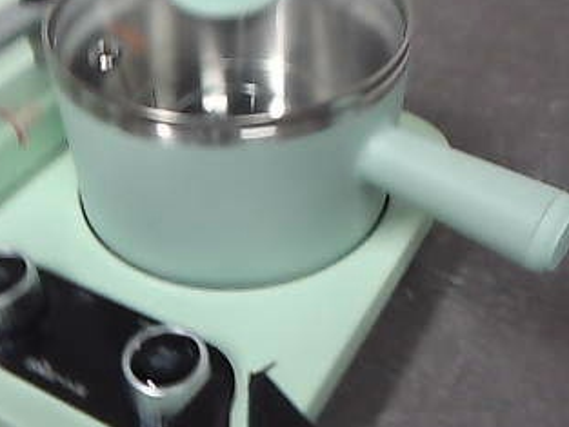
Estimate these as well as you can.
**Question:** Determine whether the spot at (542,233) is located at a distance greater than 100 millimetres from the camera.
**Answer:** Yes

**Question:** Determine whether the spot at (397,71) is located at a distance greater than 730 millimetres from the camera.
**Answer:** No

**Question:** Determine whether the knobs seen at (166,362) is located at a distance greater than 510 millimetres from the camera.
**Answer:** No

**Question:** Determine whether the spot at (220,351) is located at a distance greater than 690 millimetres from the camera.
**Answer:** No

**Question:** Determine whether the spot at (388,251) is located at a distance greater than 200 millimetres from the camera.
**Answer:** Yes

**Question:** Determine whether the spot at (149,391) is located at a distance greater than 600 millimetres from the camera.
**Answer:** No

